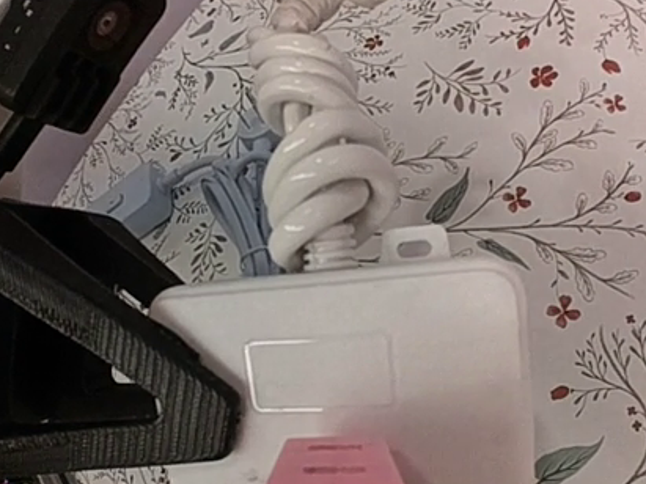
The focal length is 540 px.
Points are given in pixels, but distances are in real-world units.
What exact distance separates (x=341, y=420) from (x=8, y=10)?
0.129 m

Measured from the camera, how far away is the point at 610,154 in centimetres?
23.5

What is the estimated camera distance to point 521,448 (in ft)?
0.296

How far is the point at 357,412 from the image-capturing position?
97 millimetres

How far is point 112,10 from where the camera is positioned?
0.416ft

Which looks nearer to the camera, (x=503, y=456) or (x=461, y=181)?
(x=503, y=456)

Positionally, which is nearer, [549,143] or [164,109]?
[549,143]

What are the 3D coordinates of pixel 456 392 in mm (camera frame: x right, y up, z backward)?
(24, -27, -93)

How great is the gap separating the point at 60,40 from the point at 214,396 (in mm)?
94

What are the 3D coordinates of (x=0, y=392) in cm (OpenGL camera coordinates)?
(-7.5, -3.4, -10.6)

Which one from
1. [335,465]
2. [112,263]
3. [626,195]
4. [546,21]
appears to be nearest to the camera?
[335,465]

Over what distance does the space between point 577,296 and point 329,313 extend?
162 millimetres

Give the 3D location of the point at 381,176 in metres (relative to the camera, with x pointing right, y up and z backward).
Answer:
(0.012, 0.014, -0.110)

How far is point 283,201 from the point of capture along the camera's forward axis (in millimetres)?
109

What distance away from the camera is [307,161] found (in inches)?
4.24

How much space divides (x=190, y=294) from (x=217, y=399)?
0.072 feet

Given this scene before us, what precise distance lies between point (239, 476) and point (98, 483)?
28.0 cm

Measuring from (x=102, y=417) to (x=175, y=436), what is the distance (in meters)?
0.019

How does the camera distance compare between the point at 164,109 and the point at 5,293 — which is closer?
the point at 5,293

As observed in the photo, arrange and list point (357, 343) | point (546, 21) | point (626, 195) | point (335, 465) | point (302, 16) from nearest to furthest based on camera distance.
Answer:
point (335, 465)
point (357, 343)
point (302, 16)
point (626, 195)
point (546, 21)

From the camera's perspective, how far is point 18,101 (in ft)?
0.380

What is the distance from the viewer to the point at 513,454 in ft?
0.297

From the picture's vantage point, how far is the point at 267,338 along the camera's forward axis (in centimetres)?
10.1
